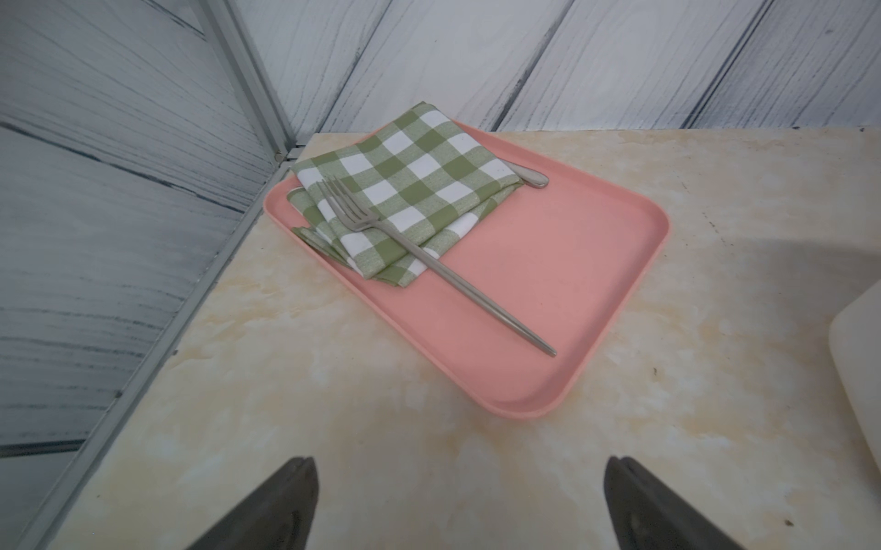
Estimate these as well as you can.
(1) Estimate how far the pink tray seen at <561, 253> sits to the left or right of the gripper tips. [inches] A rough figure will do.
Solution: 3 in right.
(2) Camera distance of the pink tray seen at <561, 253>, in inches? A rough figure will do.
Solution: 9 in.
